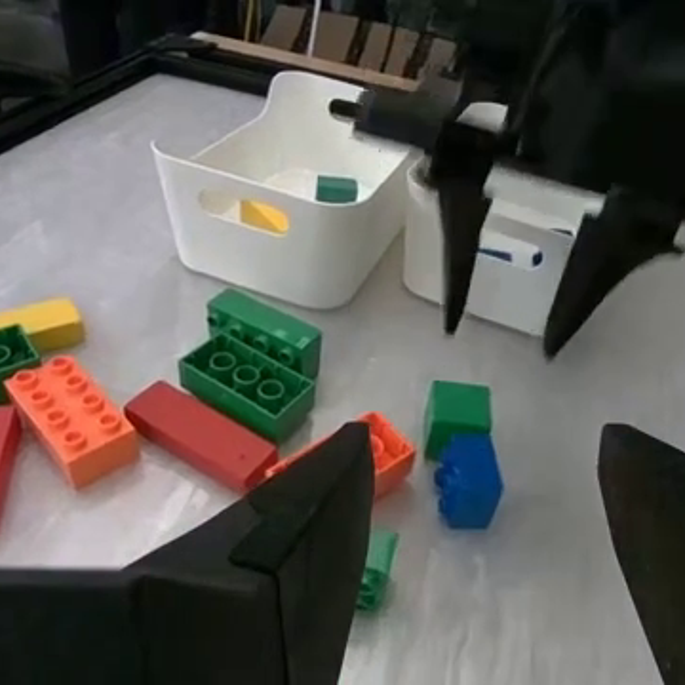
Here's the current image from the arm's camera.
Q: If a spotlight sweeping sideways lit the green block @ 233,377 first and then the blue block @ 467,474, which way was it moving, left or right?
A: right
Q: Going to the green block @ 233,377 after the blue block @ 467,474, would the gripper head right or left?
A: left
